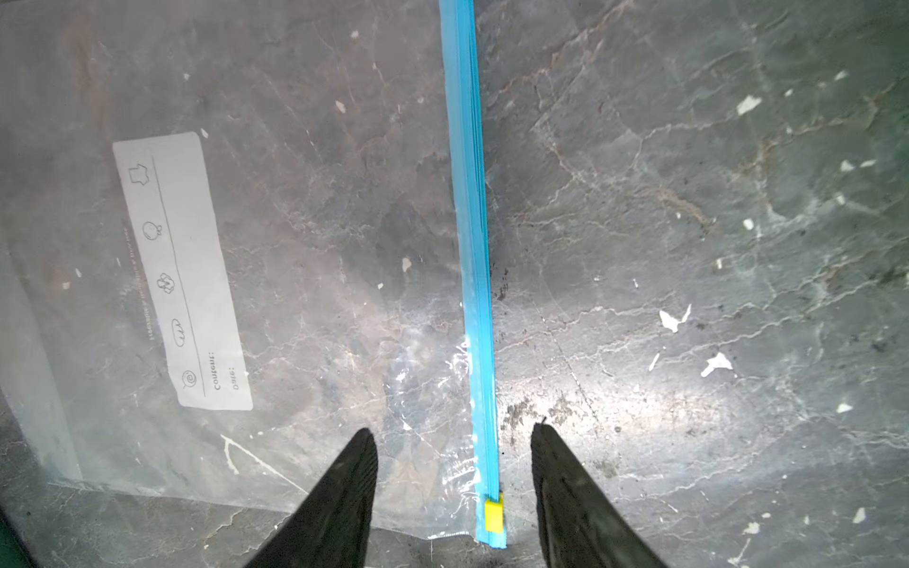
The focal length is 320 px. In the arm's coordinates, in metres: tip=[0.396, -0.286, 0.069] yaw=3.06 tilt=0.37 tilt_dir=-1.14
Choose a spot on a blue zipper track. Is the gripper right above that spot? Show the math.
Blue zipper track: at (484, 415)
Where the gripper would land: (474, 373)
Error right in the image: about 0.005 m
Error up in the image: about -0.019 m
Image right, in the arm's axes = (cos(yaw), sin(yaw)) = (cos(3.06), sin(3.06)) = (-0.997, 0.082)
Image up, in the arm's axes = (-sin(yaw), cos(yaw)) = (-0.082, -0.997)
Move = error right * image right + error up * image up = 0.005 * (-0.997, 0.082) + (-0.019) * (-0.082, -0.997) = (-0.003, 0.019) m
New position = tip + move = (0.396, -0.286) + (-0.003, 0.019) = (0.393, -0.267) m
Distance to move = sqrt((-0.003)^2 + 0.019^2) = 0.019 m
Lined up (within 0.02 m)? 0.019 < 0.02, so yes
